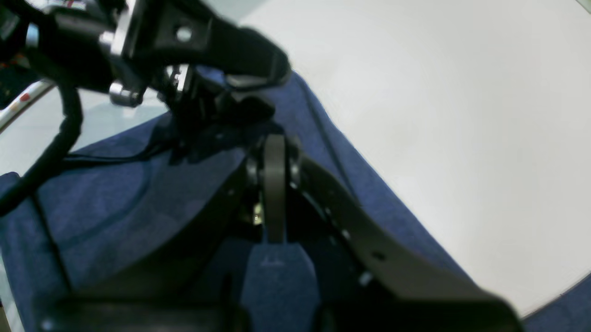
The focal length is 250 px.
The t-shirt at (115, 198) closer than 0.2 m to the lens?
No
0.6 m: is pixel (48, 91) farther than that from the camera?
No
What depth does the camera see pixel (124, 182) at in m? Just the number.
0.249
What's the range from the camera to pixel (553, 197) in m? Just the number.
0.186
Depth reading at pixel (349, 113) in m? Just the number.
0.241
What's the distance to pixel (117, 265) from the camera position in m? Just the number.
0.218
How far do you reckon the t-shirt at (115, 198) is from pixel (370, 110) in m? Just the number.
0.258
